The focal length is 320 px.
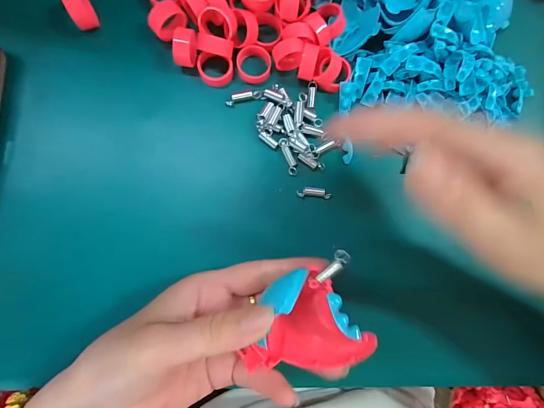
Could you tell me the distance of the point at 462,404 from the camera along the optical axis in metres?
0.707

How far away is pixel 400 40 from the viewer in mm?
236

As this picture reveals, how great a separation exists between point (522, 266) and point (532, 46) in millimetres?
250

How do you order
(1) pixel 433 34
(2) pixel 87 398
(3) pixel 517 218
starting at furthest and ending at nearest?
(1) pixel 433 34 > (2) pixel 87 398 > (3) pixel 517 218

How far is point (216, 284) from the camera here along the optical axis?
0.650ft

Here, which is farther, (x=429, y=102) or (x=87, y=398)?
(x=429, y=102)

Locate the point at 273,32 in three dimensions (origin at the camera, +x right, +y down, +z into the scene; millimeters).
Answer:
(3, -135, 255)

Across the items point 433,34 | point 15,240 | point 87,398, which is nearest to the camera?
point 87,398

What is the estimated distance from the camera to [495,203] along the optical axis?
12.5 cm

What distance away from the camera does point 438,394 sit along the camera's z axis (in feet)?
2.247

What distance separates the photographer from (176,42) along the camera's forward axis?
0.230 meters

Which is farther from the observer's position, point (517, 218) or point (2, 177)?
point (2, 177)

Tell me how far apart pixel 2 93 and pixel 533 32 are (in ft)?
1.396

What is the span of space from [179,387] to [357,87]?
0.786 feet

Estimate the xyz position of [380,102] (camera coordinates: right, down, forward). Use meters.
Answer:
(0.087, -0.080, 0.248)

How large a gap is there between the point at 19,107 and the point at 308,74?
0.206 meters

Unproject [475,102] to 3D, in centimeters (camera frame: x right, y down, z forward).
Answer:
(15.9, -7.9, 23.5)

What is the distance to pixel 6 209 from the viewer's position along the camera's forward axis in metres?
0.249

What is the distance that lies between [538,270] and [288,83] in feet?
0.669

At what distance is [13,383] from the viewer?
23.6 cm

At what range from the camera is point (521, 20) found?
266mm

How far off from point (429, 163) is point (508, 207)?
0.046 meters

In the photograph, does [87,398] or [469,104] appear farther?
[469,104]
